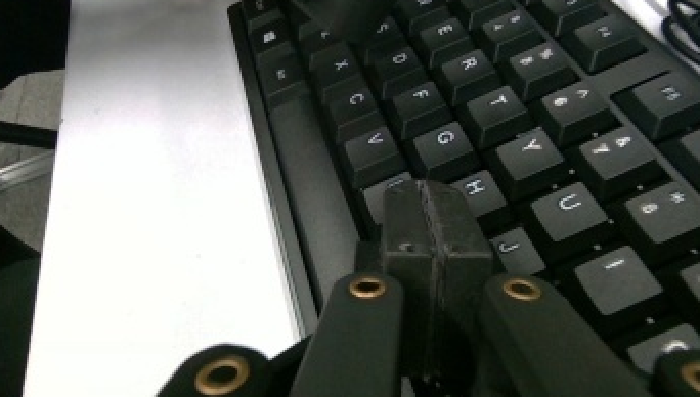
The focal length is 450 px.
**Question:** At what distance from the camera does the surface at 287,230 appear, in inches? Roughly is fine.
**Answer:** Looks like 5 in.

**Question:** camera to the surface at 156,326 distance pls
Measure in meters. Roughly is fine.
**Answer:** Roughly 0.14 m.

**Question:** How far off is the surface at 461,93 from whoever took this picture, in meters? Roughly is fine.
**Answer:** Approximately 0.14 m.

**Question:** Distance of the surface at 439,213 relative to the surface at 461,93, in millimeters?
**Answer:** It's about 69 mm.

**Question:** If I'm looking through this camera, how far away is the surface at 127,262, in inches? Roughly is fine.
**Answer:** Estimated at 6 in.

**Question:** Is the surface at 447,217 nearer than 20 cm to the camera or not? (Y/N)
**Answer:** Y.

